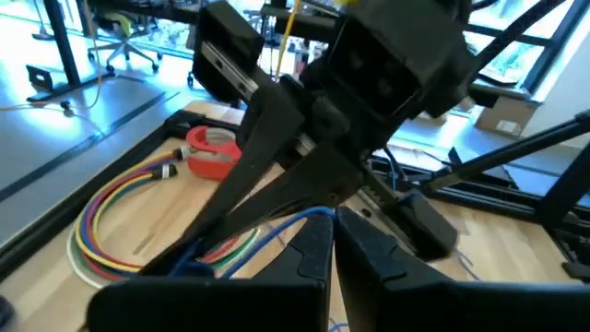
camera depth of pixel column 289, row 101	15.6 centimeters
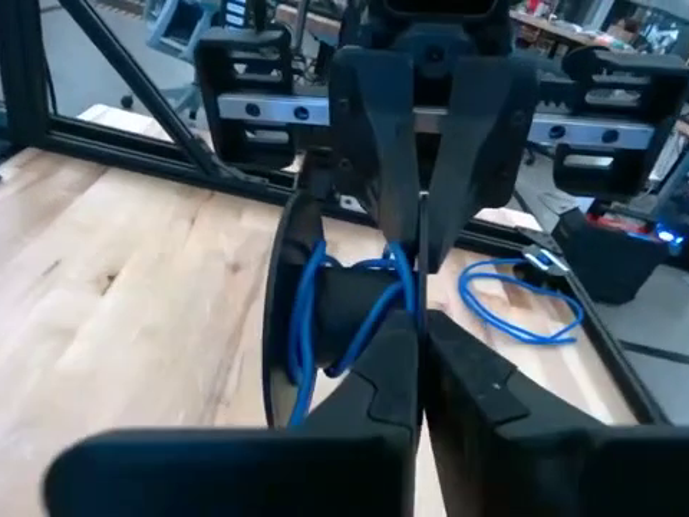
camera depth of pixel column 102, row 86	268.0 centimeters
